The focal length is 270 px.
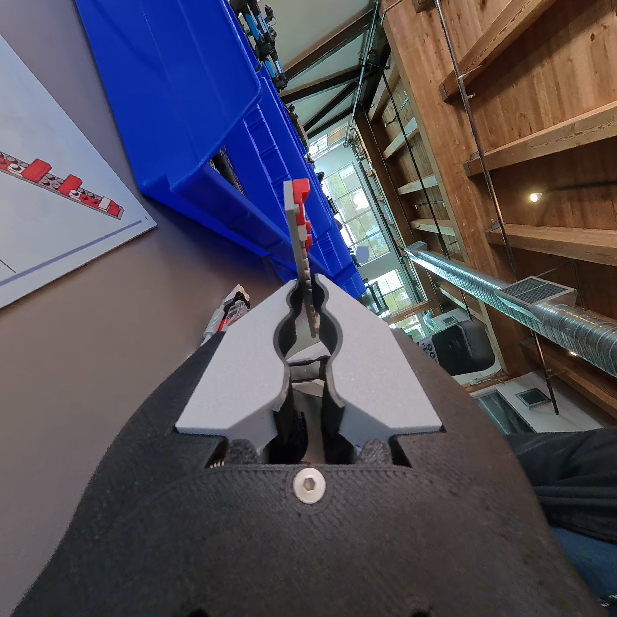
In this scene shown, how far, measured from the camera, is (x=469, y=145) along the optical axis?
428.6 cm

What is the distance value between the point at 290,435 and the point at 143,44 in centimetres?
28.2

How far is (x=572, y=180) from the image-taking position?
117.52 inches

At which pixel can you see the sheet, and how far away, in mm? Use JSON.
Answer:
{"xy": [43, 202], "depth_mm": 114}

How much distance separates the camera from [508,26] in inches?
101.17

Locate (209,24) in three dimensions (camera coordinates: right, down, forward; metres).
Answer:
(-0.058, -0.167, 0.155)

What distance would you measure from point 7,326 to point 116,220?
0.082 metres

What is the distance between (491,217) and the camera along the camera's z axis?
15.130 feet

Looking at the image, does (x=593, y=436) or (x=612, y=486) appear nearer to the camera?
(x=612, y=486)

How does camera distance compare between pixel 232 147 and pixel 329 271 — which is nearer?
pixel 232 147

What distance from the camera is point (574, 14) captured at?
2271 millimetres

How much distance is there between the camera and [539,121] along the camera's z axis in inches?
119.90

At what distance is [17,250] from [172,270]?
0.079m

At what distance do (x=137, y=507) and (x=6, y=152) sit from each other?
0.486 feet

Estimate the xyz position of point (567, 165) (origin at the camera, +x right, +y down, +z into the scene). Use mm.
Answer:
(2901, -1601, 2975)

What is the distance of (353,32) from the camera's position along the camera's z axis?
14.176 feet

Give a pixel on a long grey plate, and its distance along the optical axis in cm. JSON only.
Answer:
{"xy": [298, 226], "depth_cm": 10.3}

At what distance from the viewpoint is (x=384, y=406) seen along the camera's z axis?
69 mm

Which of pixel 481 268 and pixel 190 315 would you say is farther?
pixel 481 268
